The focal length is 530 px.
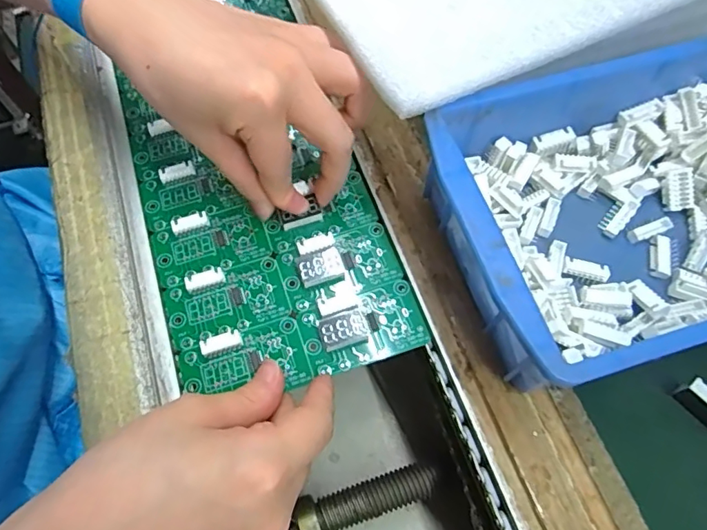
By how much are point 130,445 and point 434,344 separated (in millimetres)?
149

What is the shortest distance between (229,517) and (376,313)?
12.4 centimetres

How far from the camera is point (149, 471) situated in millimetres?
188

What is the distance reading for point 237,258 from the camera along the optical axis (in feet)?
0.96

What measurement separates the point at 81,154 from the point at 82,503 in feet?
0.67

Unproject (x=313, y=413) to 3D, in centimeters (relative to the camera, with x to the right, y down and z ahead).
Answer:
(-1.7, 6.2, 22.1)

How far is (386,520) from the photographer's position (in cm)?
33.2

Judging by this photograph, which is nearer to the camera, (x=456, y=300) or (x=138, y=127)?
(x=456, y=300)

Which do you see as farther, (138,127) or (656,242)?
(138,127)

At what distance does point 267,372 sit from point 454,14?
0.19m

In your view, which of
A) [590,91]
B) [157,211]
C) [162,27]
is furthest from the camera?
[157,211]

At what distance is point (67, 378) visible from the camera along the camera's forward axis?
1.232 ft

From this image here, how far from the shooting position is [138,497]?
0.600 ft

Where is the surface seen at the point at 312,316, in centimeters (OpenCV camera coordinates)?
(-2.2, 2.7, 27.7)

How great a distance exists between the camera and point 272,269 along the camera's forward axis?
0.947 ft

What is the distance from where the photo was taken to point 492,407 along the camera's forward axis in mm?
249

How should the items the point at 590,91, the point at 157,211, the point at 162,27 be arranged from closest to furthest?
the point at 162,27 < the point at 590,91 < the point at 157,211

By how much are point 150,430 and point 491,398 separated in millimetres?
151

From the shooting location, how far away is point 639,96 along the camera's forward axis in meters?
0.28

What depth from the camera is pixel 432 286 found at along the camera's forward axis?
27.7cm

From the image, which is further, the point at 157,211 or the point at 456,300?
the point at 157,211

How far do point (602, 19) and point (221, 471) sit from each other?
25.3 cm

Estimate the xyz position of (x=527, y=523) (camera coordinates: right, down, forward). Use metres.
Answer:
(0.074, 0.111, 0.232)
